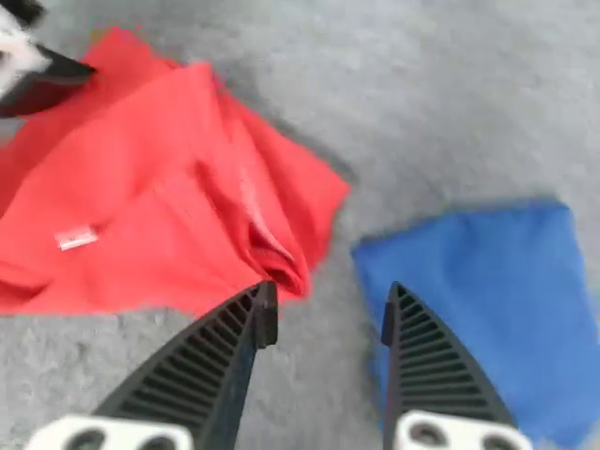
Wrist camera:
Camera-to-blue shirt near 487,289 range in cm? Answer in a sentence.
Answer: The distance between the lens and the blue shirt near 487,289 is 25.6 cm.
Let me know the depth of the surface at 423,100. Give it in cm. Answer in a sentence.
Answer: Seen from the camera, the surface at 423,100 lies at a depth of 27.3 cm.
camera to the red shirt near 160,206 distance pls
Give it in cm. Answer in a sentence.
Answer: The distance from the camera to the red shirt near 160,206 is 22.3 cm.
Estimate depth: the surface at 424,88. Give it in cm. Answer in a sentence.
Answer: The surface at 424,88 lies at roughly 27.3 cm from the camera.
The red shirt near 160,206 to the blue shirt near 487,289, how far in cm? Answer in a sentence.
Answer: The distance from the red shirt near 160,206 to the blue shirt near 487,289 is 19.7 cm.
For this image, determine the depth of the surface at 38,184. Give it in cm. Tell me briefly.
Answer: The surface at 38,184 is at a depth of 22.6 cm.
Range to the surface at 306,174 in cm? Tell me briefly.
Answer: The depth at the surface at 306,174 is 24.5 cm.
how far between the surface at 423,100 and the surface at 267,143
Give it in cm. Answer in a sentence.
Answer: The distance separating the surface at 423,100 and the surface at 267,143 is roughly 10.8 cm.
